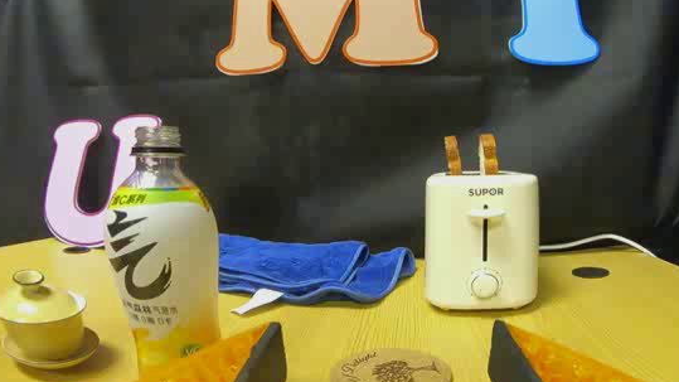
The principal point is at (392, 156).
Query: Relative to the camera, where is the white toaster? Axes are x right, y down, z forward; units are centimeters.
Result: (9.1, 6.3, 39.7)
